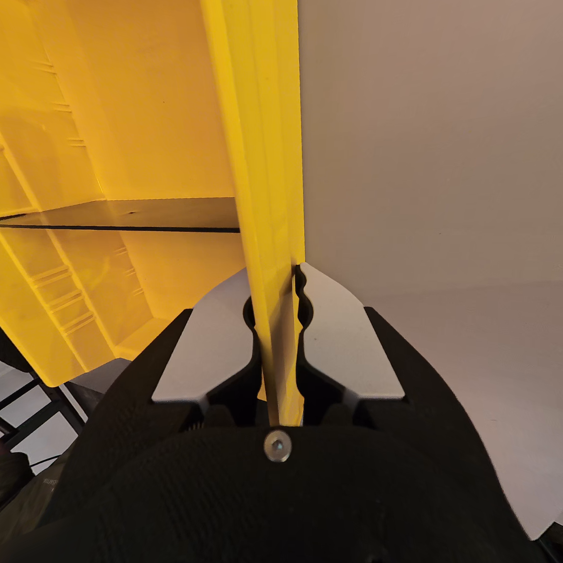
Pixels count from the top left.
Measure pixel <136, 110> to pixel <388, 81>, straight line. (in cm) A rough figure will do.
A straight line from pixel <136, 110> to pixel <388, 81> would be 16 centimetres long.
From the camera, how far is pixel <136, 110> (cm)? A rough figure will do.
Along the camera's viewing axis, pixel <136, 110> is 16 centimetres out.
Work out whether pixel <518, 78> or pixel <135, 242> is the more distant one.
Comparing pixel <135, 242> and pixel <518, 78>, the more distant object is pixel <135, 242>.
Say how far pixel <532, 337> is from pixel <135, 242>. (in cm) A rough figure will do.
As the crow flies, pixel <532, 337> to pixel <135, 242> is 31 centimetres.
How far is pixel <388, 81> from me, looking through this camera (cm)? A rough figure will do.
The estimated depth of pixel <388, 81> from the camera is 12 centimetres.
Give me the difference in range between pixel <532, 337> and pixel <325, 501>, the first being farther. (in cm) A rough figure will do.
Behind pixel <325, 501>, at a greater camera distance, sits pixel <532, 337>, by 10 centimetres.
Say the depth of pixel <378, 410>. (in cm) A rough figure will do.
In camera coordinates, pixel <378, 410> has a depth of 6 centimetres.
